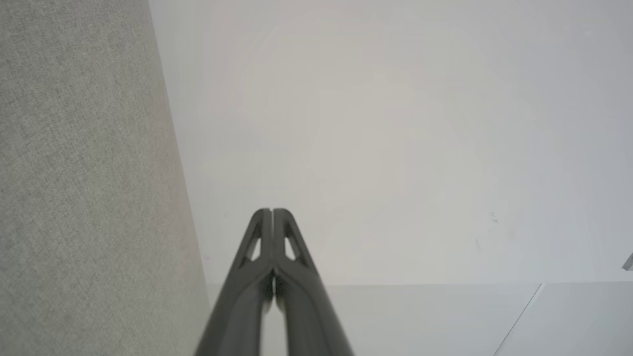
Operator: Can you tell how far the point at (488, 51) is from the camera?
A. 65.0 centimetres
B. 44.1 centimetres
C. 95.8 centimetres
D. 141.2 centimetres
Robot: B
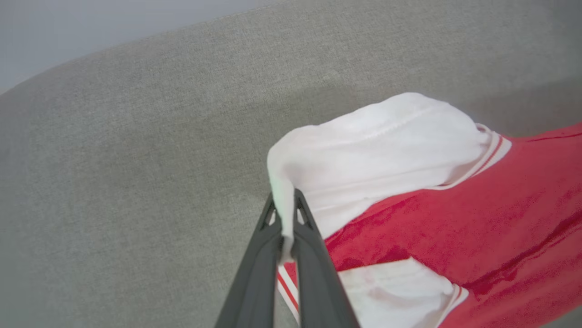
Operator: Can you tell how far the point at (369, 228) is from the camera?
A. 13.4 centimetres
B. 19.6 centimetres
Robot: B
